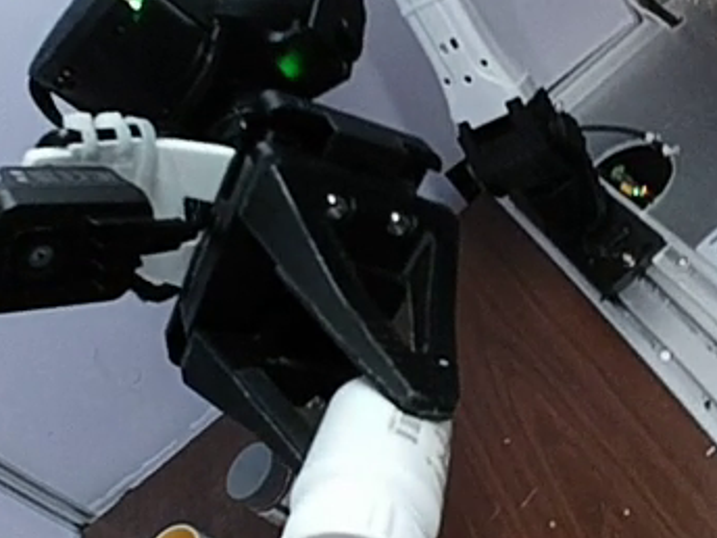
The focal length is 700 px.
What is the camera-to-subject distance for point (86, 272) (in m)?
0.180

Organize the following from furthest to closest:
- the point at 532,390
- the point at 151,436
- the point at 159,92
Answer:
1. the point at 151,436
2. the point at 532,390
3. the point at 159,92

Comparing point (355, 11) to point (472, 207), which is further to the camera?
point (472, 207)

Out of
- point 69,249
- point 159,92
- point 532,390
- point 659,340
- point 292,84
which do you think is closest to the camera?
point 69,249

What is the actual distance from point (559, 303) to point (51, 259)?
486 millimetres

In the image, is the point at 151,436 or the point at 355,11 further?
the point at 151,436

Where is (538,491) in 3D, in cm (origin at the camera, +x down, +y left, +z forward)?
(16.0, -13.1, 47.8)

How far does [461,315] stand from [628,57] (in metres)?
0.357

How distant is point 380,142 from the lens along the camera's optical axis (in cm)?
21.2

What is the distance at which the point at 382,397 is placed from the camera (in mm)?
159

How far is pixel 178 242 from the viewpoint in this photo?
0.210 meters

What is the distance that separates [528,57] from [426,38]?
0.947 feet

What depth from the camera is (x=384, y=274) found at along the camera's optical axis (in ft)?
0.657

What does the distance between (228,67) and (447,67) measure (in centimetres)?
28.7

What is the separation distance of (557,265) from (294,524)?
52.3cm

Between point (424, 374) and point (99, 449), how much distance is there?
85.5 cm

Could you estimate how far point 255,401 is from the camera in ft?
0.635

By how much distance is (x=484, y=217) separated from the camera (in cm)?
72.6

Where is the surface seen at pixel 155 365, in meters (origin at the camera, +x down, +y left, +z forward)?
(0.121, 0.255, 0.849)

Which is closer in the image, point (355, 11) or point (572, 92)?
point (355, 11)

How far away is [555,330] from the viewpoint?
1.856 ft

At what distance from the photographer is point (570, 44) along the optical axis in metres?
0.761

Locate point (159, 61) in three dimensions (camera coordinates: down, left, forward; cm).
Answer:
(-7.7, 7.3, 24.5)
